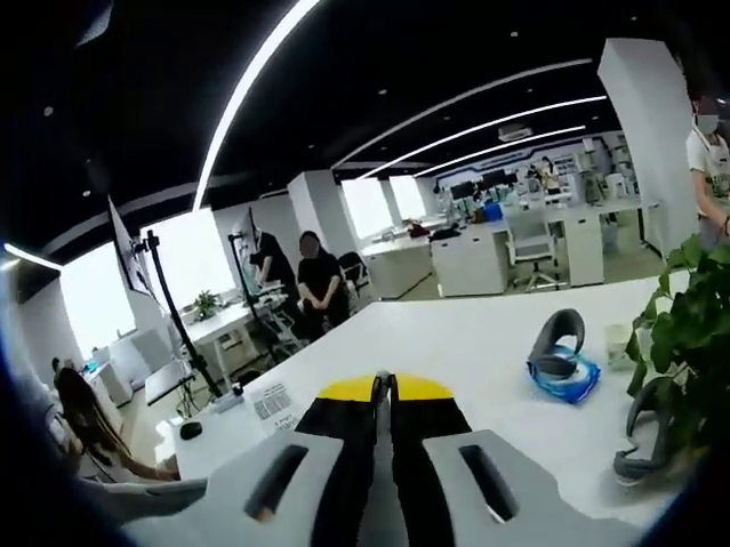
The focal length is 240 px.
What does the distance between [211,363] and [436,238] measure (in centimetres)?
310.8

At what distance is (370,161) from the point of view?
205.15 inches

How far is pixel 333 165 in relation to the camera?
461.9cm

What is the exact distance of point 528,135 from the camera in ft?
13.801

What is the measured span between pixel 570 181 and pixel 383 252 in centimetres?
298.5

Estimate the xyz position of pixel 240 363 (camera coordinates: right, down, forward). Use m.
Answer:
(-1.743, 1.260, 2.882)

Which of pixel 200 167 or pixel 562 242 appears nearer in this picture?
pixel 562 242

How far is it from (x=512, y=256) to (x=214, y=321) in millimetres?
3385

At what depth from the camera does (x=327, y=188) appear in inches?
181.37

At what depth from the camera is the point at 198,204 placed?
138.32 inches

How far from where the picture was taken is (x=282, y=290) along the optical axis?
8.384 feet

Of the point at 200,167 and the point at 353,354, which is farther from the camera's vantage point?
the point at 200,167

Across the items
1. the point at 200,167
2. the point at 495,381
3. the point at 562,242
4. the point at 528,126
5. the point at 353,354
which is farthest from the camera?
the point at 528,126

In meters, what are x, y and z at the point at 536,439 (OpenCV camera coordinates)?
(0.284, 0.287, 0.258)

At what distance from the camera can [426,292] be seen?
3.390m

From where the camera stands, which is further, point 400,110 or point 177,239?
point 177,239

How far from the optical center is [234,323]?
2074mm

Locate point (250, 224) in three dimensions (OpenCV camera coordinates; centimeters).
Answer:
(-94.9, -39.8, 181.6)

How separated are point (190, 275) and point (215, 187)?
170.3cm

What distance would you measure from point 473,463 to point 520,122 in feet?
21.534

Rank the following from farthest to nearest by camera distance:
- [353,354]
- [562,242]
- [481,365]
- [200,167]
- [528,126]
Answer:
[528,126] → [200,167] → [562,242] → [353,354] → [481,365]

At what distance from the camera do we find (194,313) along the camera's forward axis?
2782 mm

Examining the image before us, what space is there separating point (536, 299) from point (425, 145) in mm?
4915
